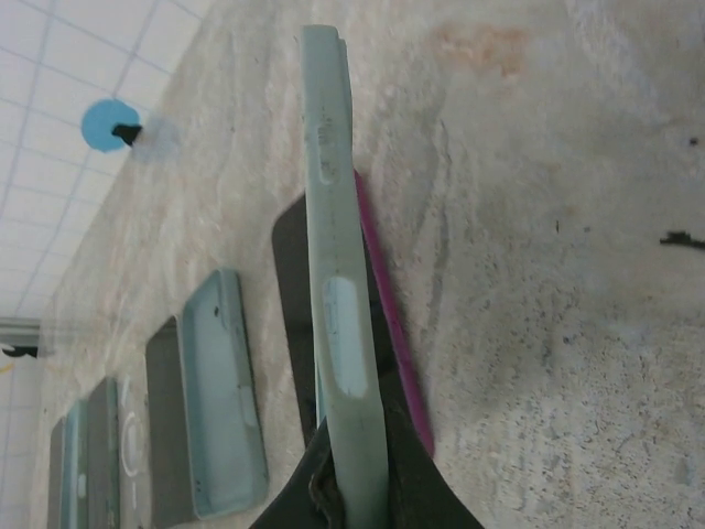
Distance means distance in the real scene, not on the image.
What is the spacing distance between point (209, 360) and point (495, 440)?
0.215 metres

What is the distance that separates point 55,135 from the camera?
20.60 inches

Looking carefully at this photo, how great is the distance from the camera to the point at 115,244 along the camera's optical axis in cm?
52.9

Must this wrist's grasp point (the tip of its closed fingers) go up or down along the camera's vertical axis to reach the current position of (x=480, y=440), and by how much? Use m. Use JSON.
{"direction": "down", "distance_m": 0.027}

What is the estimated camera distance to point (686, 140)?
0.397 ft

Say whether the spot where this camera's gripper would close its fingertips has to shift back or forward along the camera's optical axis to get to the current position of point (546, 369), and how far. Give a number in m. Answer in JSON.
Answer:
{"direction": "forward", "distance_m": 0.044}

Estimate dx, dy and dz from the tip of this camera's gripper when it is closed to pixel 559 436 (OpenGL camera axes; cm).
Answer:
(6.1, -1.9, -3.8)

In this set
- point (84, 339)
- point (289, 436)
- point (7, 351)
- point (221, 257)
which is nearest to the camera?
point (289, 436)

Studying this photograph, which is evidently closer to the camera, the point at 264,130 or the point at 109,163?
the point at 264,130

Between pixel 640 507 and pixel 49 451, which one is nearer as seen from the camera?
pixel 640 507

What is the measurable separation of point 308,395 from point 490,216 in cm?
12.0

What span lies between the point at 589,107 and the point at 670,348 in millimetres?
80

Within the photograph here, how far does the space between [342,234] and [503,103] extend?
0.382 feet

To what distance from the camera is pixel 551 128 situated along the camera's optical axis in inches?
5.92

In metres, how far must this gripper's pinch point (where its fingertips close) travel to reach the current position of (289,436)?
0.149

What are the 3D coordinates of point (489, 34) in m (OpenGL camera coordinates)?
(0.054, 0.094, -0.175)

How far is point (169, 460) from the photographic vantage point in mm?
314

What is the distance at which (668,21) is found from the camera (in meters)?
0.129

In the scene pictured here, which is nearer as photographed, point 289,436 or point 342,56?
point 342,56

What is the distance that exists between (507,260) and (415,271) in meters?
0.041

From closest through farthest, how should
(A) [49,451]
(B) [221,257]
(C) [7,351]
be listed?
(B) [221,257]
(A) [49,451]
(C) [7,351]

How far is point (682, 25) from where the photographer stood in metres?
0.126

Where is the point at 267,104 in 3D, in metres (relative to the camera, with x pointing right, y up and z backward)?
(-0.063, 0.113, -0.302)

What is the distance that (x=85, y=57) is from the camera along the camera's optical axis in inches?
17.88

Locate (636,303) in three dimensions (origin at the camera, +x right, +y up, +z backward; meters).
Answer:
(0.081, -0.011, -0.124)

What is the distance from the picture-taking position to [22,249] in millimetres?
683

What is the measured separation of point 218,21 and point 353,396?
0.428m
